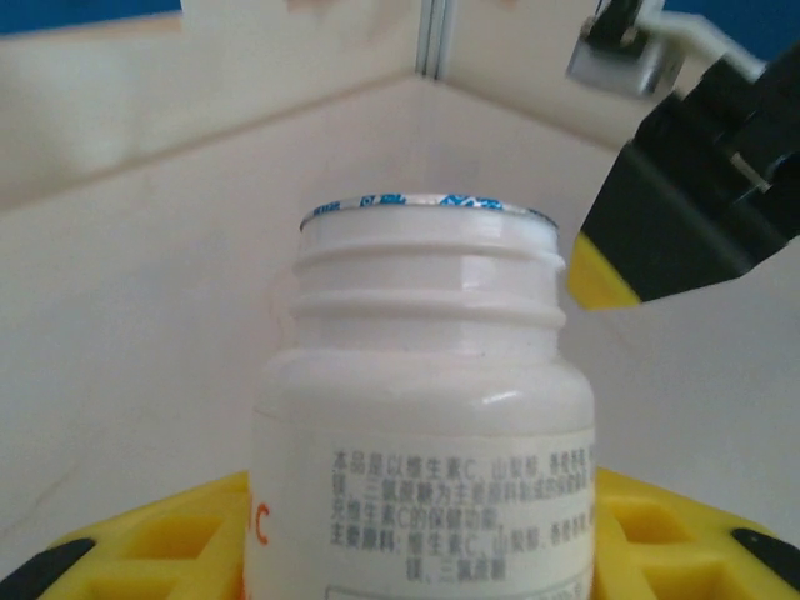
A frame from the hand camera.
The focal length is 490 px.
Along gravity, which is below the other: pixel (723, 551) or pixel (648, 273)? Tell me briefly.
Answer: Pixel (648, 273) is lower.
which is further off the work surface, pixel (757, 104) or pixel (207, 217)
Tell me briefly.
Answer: It's pixel (757, 104).
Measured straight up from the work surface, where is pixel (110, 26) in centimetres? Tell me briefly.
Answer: Its height is 12.1 centimeters.
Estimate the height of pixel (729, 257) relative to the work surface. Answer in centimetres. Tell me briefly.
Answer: Its height is 17.8 centimeters.
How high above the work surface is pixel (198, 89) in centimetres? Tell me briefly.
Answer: Its height is 4.9 centimeters.
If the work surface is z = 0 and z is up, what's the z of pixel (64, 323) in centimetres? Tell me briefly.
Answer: Its height is 0.0 centimeters.
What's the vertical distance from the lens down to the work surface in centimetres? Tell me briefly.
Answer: It's 26.8 centimeters up.
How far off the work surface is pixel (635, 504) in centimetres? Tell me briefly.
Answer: It's 20.2 centimeters up.
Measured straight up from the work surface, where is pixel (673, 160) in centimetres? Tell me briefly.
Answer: It's 19.4 centimeters up.
